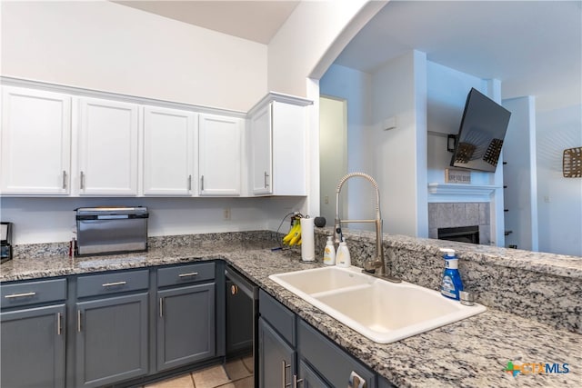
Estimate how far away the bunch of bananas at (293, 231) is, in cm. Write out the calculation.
Edge pixels: (296, 217), (296, 245)
Physical size: about 20.5 cm
Apparent size = 245 - 217 = 28 px
Focal length: about 270 px
Depth = focal length * physical size / apparent size = 270 * 20.5 / 28 = 197.7 cm
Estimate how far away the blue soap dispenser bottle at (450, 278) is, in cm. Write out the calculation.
Edge pixels: (454, 250), (451, 299)
Physical size: about 19.3 cm
Apparent size = sqrt((454 - 451)^2 + (299 - 250)^2) = 49 px
Depth = focal length * physical size / apparent size = 270 * 19.3 / 49 = 106.3 cm
